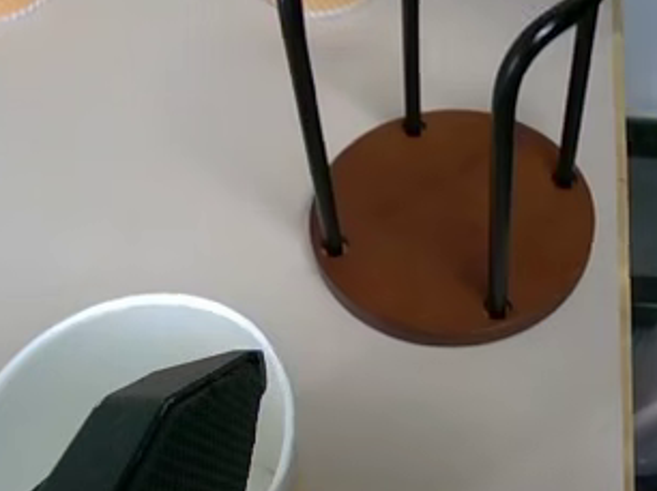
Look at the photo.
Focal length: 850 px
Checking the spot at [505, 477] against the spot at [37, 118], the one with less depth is the spot at [505, 477].
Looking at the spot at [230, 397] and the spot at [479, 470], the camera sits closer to the spot at [230, 397].
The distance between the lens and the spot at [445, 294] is 28.9 cm.
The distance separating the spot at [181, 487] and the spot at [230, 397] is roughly 1.6 cm.
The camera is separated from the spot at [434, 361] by 28.6 cm.
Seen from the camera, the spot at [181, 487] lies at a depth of 7.9 cm.
